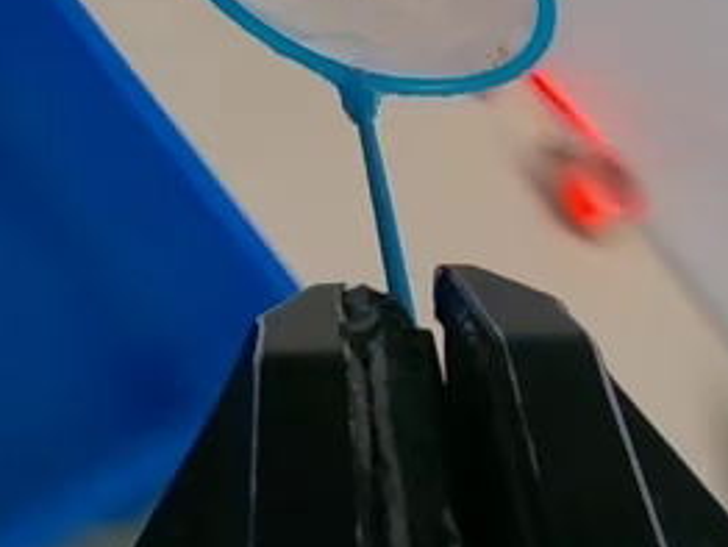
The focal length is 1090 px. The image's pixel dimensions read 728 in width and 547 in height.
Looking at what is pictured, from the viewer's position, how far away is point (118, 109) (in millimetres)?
357

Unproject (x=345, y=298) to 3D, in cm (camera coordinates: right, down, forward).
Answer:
(-0.1, 0.2, 8.3)

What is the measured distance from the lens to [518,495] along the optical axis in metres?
0.06

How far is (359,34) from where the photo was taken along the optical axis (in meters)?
0.21

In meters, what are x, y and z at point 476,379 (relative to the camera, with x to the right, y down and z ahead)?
(0.007, 0.007, 0.073)

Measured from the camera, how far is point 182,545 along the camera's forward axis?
63mm

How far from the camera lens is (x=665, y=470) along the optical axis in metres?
0.07

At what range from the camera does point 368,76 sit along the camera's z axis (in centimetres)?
20.5

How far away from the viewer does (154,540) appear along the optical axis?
0.06 metres

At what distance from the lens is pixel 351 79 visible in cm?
20.7

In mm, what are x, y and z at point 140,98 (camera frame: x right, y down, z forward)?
(-73, -57, 356)

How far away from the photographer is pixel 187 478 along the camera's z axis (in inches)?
2.62
